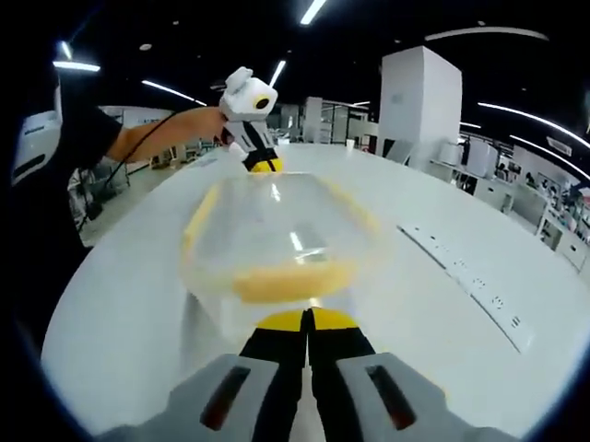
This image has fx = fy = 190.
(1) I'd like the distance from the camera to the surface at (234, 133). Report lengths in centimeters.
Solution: 25.6
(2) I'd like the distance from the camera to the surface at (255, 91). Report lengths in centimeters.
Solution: 22.6
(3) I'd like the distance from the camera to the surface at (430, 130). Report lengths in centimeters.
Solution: 219.6
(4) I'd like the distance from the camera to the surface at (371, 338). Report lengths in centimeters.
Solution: 13.6
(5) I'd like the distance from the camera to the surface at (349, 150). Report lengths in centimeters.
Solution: 138.0
